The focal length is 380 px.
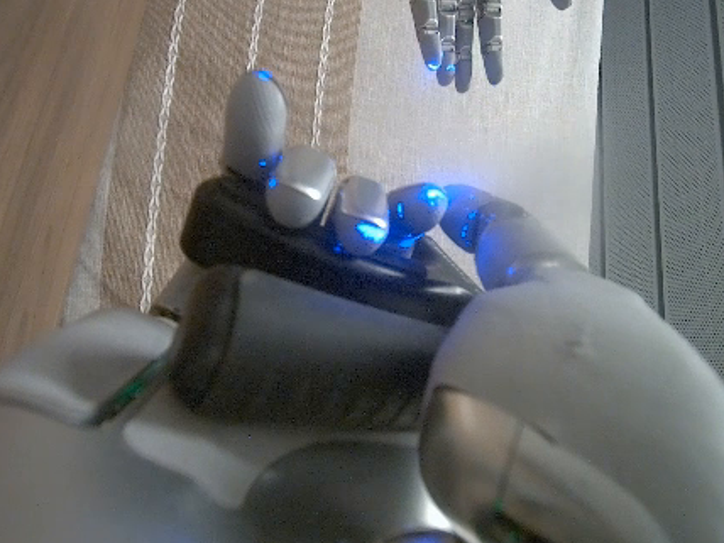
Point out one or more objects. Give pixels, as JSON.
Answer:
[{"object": "black hand grip exerciser", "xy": [298, 322]}]

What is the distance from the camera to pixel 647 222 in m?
1.311

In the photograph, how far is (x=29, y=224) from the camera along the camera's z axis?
0.324 meters

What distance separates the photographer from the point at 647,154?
4.381 ft

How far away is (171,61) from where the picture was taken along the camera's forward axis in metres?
0.510

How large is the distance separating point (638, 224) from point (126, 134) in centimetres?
149.6

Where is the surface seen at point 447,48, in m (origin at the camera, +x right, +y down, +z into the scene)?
(0.068, -0.168, 0.314)

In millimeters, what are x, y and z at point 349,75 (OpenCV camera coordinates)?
(-22, -287, 600)

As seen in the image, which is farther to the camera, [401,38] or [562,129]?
[562,129]

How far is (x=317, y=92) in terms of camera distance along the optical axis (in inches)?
22.79

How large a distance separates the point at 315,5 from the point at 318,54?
7.5 centimetres

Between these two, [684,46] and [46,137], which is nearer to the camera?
[46,137]

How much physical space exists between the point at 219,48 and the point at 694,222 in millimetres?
1386

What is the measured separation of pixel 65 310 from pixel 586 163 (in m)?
0.880

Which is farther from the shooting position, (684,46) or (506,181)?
(684,46)

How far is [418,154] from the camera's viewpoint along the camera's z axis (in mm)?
633

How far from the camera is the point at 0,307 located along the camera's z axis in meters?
0.303

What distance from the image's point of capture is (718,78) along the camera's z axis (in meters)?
1.209
